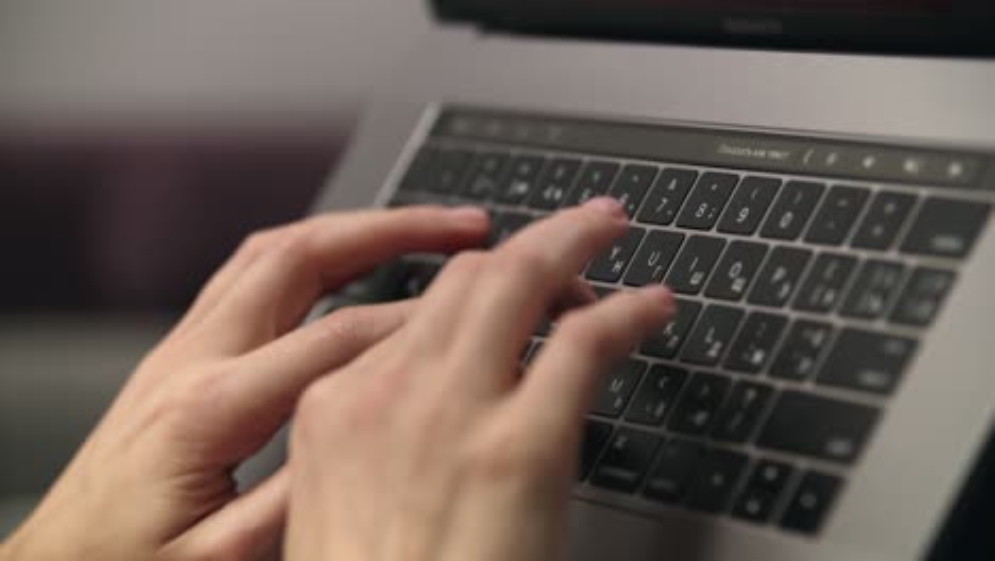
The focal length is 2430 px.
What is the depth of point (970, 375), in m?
0.81
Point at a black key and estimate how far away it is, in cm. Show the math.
Position in the image: (817, 428)
Edge pixels: (764, 426), (872, 428)
Size in the image = sqrt((872 - 764)^2 + (428 - 426)^2) = 108 px
Real size: about 3.7 cm
Distance = focal length * real size / size in the image = 2430 * 3.7 / 108 = 83.2 cm
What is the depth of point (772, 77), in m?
0.95
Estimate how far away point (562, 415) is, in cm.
80.1
